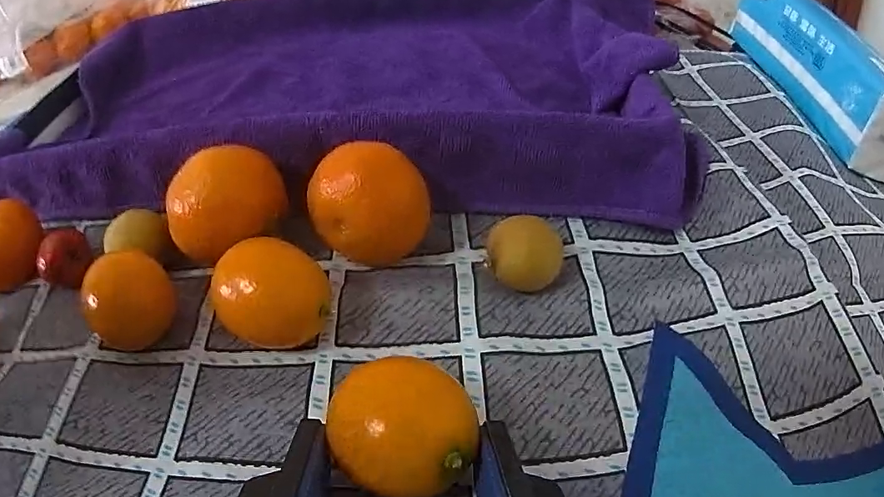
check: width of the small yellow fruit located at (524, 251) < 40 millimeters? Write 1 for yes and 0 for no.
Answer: 1
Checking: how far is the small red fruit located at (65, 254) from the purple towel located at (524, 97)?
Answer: 209 millimeters
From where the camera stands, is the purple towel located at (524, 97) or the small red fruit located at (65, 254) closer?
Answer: the small red fruit
